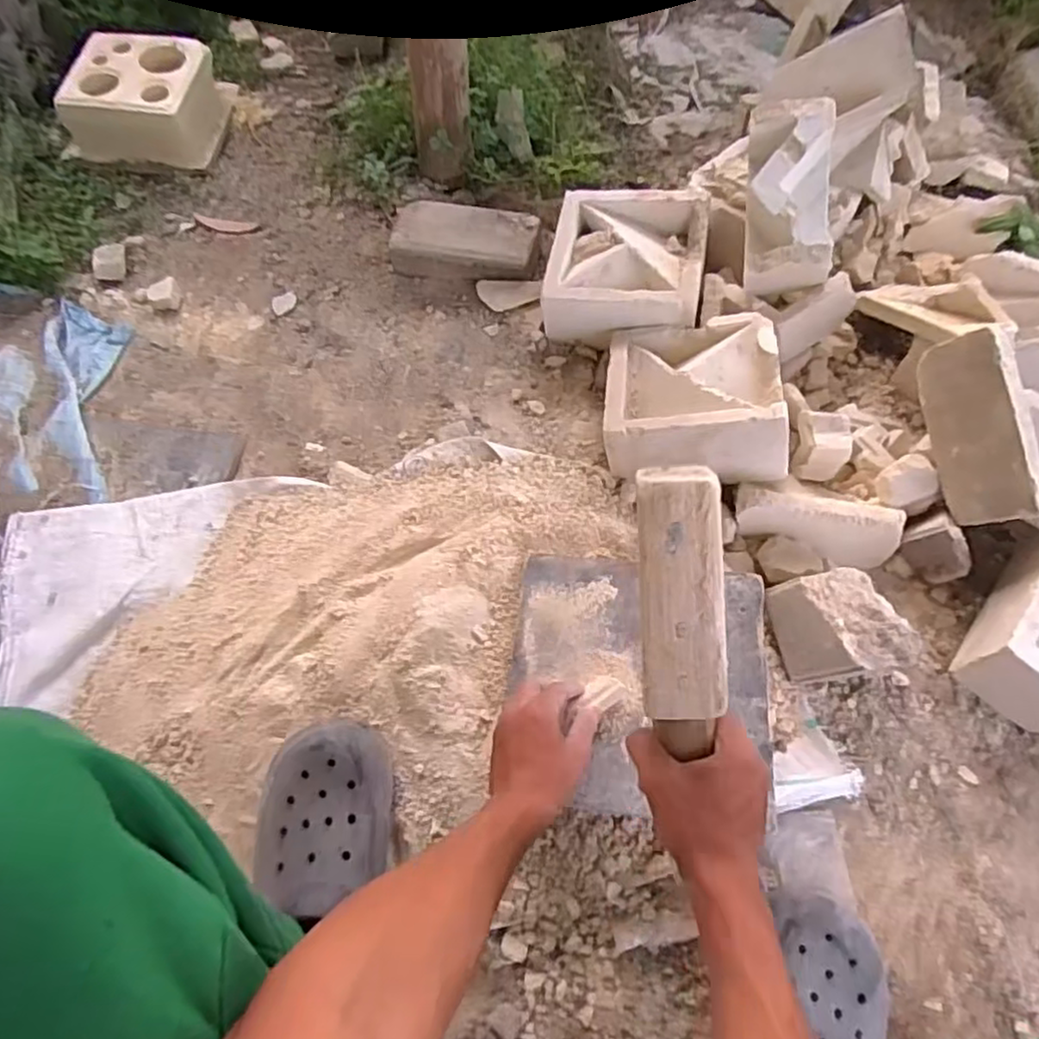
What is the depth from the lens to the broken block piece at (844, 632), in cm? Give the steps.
Edge pixels: (771, 631), (915, 631)
Real size parallel to the image plane ~ 14.8 cm
Size in the image = 915 - 771 = 144 px
Focal length ~ 680 px
Distance from the camera = focal length * real size / size in the image = 680 * 14.8 / 144 = 69.9 cm
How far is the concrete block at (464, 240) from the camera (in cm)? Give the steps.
Edge pixels: (389, 235), (539, 253)
Real size parallel to the image plane ~ 22.5 cm
Size in the image = sqrt((539 - 389)**2 + (253 - 235)**2) = 151 px
Distance from the camera = focal length * real size / size in the image = 680 * 22.5 / 151 = 101.3 cm
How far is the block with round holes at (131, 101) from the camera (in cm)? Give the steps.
Edge pixels: (53, 103), (231, 104)
Real size parallel to the image plane ~ 31.1 cm
Size in the image = sqrt((231 - 53)**2 + (104 - 103)**2) = 178 px
Distance from the camera = focal length * real size / size in the image = 680 * 31.1 / 178 = 118.8 cm
